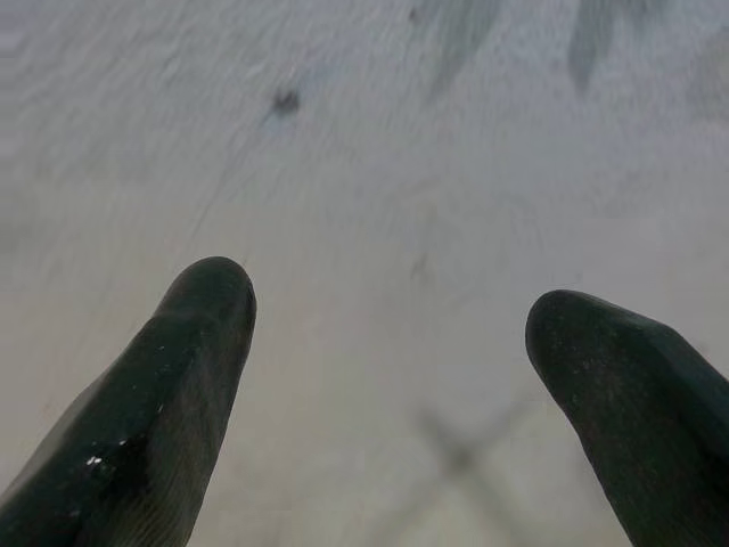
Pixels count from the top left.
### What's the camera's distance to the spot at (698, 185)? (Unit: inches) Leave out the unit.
7.9

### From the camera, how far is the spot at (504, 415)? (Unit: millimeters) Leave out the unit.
277

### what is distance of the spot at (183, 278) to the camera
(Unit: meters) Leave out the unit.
0.092

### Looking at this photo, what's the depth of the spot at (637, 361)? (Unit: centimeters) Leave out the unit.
7.1

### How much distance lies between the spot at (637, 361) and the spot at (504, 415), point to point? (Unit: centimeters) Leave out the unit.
22.1

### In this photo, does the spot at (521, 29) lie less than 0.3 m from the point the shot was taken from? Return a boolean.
True

